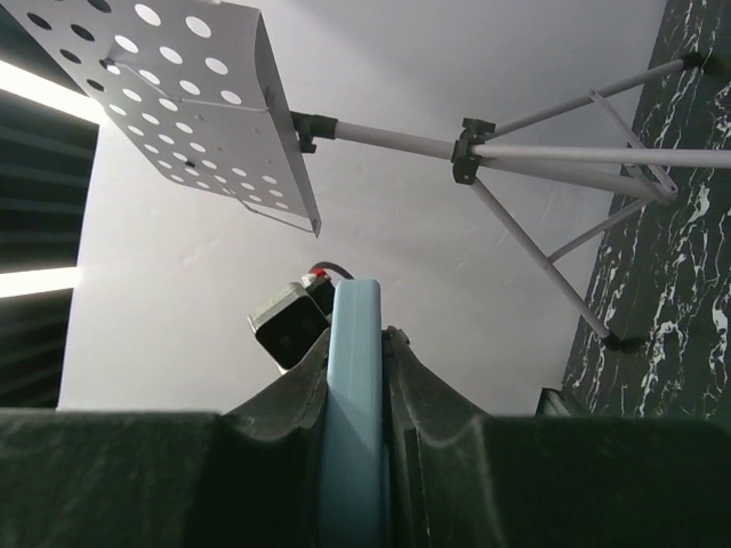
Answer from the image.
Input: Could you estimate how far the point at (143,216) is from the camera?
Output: 867 millimetres
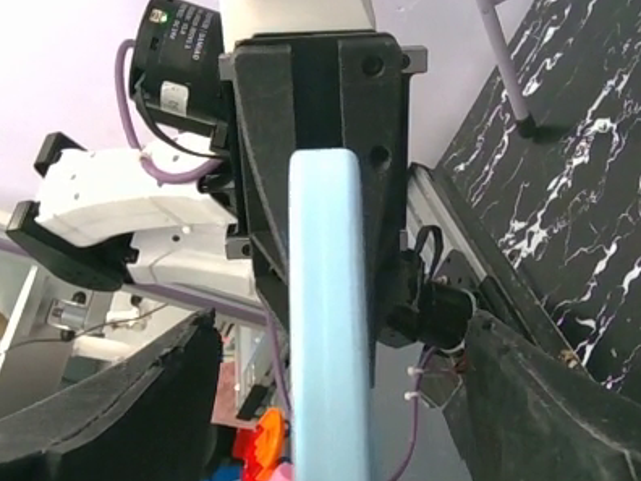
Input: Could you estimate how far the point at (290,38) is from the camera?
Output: 229 millimetres
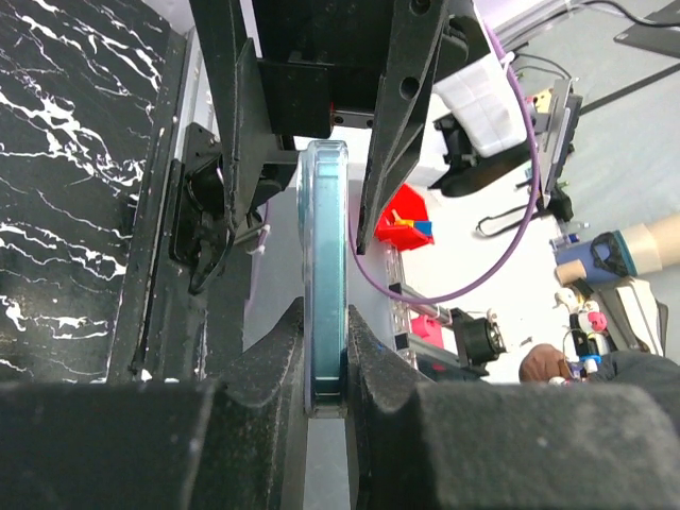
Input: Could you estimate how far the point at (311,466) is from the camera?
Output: 513 millimetres
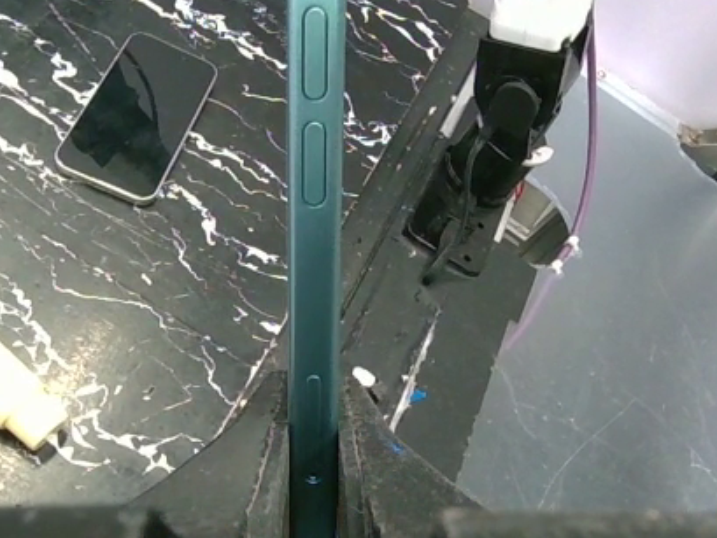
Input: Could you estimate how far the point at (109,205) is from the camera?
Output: 450 millimetres
